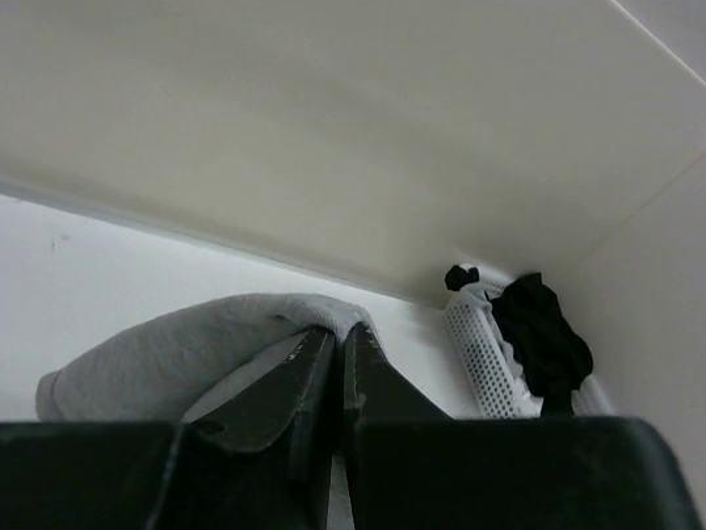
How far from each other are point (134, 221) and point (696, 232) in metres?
0.860

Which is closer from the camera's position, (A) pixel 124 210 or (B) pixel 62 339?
(B) pixel 62 339

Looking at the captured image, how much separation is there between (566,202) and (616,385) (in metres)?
0.327

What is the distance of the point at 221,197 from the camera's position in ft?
2.385

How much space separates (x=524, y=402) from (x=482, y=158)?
401mm

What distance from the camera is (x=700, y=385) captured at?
0.758 m

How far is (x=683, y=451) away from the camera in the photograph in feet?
2.479

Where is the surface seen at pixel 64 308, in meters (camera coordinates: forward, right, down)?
(0.561, -0.317, 0.049)

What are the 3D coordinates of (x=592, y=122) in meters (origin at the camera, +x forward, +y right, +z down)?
(0.741, 0.349, -0.207)

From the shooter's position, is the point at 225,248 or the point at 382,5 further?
the point at 225,248

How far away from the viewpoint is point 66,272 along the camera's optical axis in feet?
1.947

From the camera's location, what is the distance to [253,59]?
0.592m

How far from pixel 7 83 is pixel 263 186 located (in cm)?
31.5

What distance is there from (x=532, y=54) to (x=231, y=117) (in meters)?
0.386

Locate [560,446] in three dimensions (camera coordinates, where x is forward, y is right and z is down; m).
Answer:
(0.032, 0.013, 0.012)

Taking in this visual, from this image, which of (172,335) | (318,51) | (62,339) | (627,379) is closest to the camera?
(172,335)

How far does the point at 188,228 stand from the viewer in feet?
2.447

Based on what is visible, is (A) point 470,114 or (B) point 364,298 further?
(B) point 364,298

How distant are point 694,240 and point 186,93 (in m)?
0.791

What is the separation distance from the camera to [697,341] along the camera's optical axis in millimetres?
776

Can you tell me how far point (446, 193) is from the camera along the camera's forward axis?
2.619ft

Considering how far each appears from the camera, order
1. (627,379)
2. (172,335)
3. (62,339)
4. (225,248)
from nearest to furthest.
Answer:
(172,335)
(62,339)
(225,248)
(627,379)

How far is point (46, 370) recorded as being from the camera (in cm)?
50.6
